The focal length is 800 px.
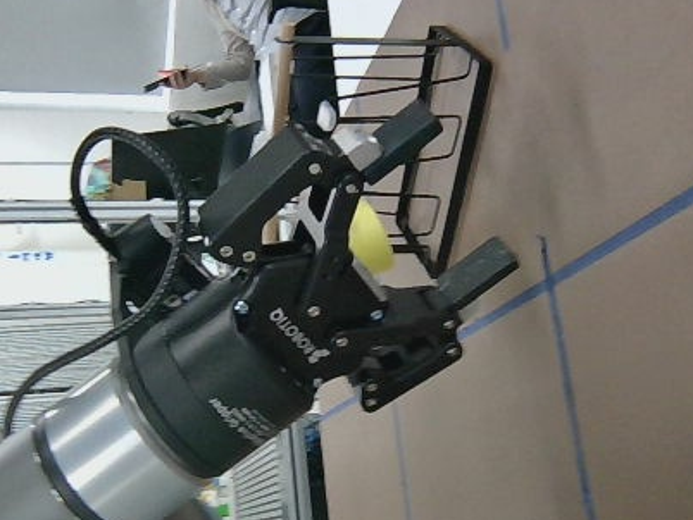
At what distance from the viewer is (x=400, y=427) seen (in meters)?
0.976

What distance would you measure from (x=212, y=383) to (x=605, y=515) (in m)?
0.355

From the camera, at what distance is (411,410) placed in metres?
0.941

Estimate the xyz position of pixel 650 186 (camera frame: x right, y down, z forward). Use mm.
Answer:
(193, -46, 513)

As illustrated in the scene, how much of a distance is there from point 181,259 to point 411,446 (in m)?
0.636

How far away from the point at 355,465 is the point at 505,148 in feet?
2.097

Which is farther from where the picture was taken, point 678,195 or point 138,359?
point 678,195

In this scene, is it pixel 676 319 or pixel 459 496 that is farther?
pixel 459 496

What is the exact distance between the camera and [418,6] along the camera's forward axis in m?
0.893

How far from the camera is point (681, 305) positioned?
48.8cm

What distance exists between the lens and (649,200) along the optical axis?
0.515 metres

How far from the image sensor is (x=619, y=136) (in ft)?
1.785

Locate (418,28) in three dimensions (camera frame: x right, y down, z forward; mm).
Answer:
(78, -254, 895)

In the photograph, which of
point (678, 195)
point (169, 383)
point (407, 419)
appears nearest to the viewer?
point (169, 383)

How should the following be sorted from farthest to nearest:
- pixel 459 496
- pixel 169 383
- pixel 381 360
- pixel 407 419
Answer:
pixel 407 419, pixel 459 496, pixel 381 360, pixel 169 383

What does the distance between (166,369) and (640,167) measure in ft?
1.116

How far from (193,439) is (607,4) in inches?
16.06

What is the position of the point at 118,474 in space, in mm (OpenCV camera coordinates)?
(-101, 95, 346)

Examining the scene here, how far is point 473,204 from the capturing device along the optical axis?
0.766m

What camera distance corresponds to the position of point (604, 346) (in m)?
0.565

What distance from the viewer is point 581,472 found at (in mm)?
595

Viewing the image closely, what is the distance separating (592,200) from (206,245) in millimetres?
331

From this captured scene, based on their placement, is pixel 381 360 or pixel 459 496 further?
pixel 459 496
